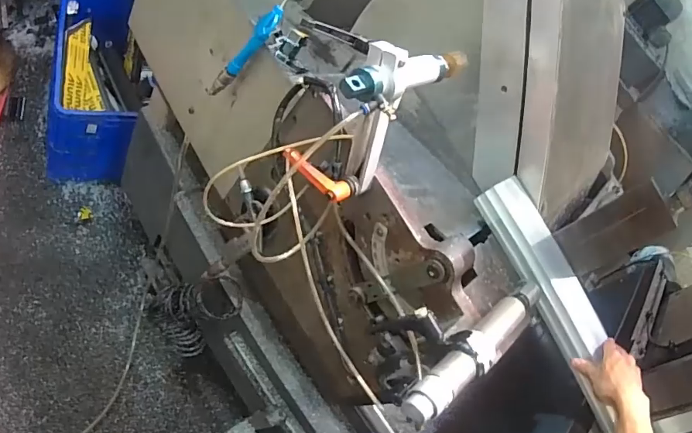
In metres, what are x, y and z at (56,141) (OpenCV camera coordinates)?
(-0.892, -0.239, 1.259)

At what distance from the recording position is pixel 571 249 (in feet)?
2.300

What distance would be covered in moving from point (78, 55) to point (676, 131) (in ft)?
6.975

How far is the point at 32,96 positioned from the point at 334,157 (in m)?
1.545

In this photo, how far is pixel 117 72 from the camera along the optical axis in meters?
1.670

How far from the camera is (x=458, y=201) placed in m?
0.738

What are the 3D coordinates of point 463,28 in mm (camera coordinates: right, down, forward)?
(184, -301, 700)

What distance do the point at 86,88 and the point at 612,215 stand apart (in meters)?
1.584

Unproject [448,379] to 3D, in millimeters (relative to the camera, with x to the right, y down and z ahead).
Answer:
(105, 167, 461)

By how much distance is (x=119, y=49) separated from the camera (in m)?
1.712

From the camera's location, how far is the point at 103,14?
5.274 feet

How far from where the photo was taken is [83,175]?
1.492 metres

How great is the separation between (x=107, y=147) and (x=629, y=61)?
1.927 metres

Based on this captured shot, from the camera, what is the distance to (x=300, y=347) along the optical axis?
0.940 metres

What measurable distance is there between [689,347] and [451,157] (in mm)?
541

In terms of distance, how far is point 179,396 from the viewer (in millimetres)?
1351

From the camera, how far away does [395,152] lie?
2.517 feet

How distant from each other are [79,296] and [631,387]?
4.792 feet
